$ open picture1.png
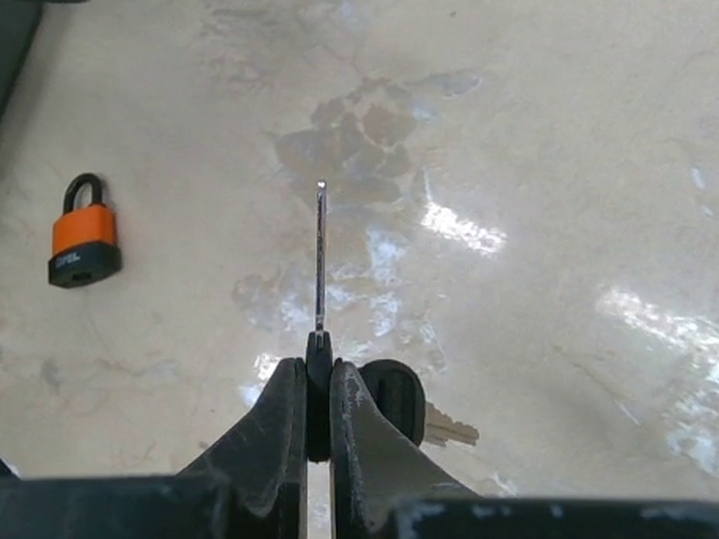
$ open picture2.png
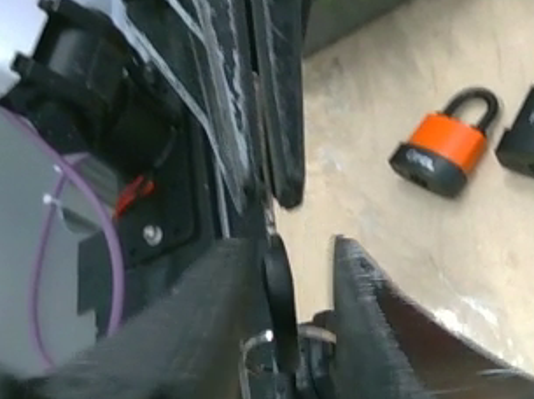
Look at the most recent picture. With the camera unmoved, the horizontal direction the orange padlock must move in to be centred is left.
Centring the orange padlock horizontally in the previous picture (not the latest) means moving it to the right.
